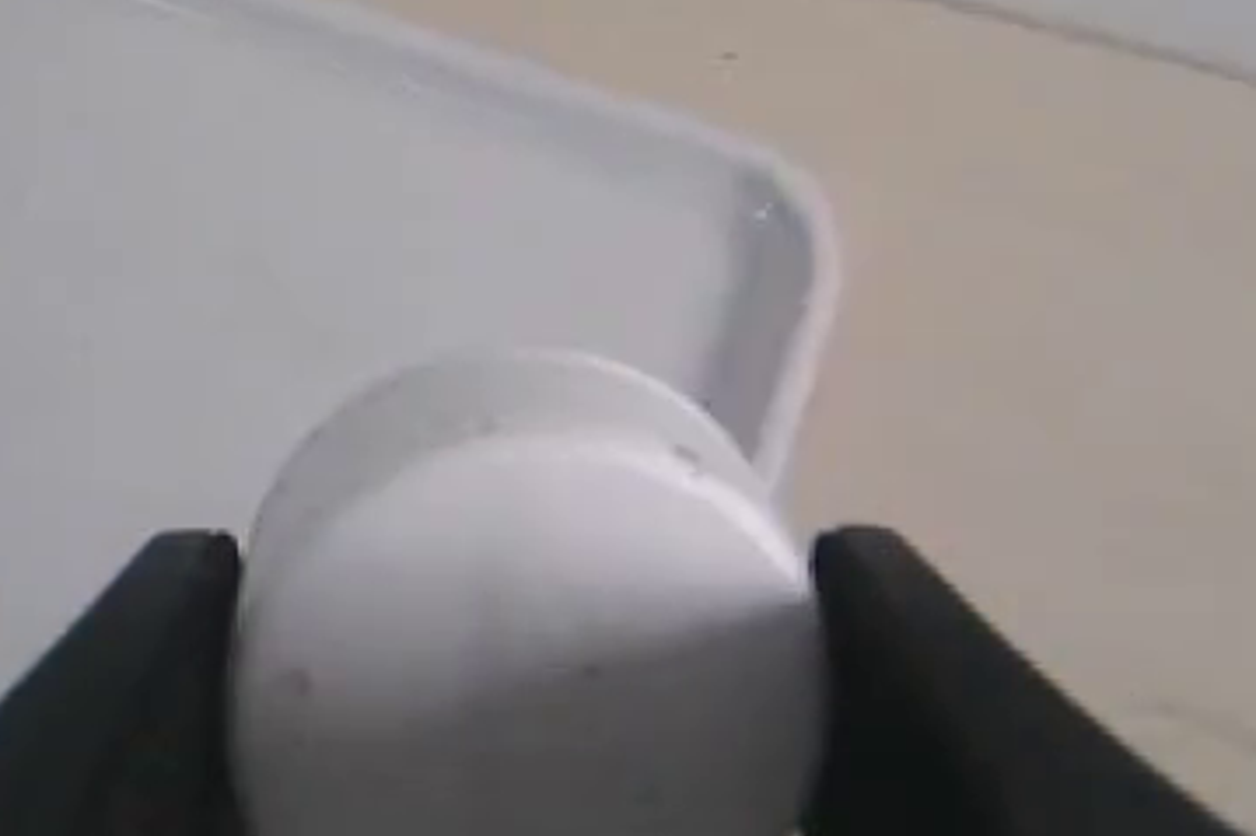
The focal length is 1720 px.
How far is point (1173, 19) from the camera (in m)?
0.374
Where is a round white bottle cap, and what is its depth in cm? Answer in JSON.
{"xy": [533, 669], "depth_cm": 9.7}
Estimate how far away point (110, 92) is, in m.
0.390
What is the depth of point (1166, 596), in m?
0.322
